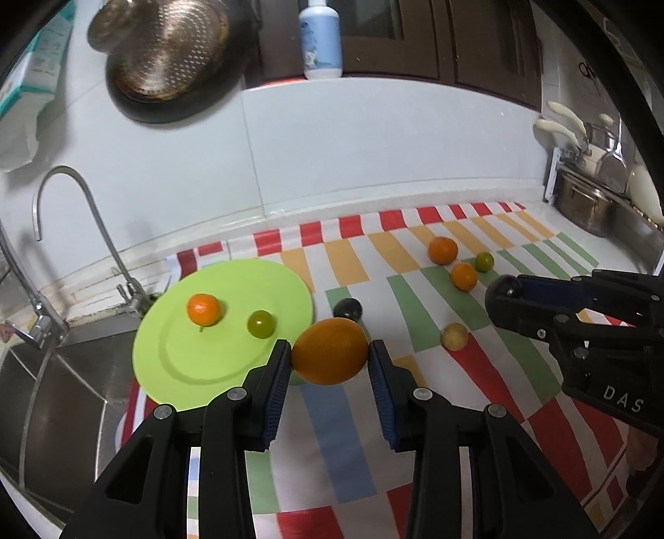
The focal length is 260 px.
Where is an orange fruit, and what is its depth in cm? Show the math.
Position in the image: (443, 249)
Edge pixels: (442, 236), (442, 265)
Size in the image = 265 - 236 = 29 px
True size ≈ 3.8 cm
Depth = focal length * true size / size in the image = 260 * 3.8 / 29 = 34.1 cm
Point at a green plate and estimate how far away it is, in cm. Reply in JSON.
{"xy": [183, 365], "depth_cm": 22.7}
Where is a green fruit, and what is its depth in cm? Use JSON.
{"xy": [485, 263], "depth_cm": 29.5}
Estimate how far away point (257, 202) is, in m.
0.379
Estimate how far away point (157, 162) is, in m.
0.288
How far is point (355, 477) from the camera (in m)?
0.145
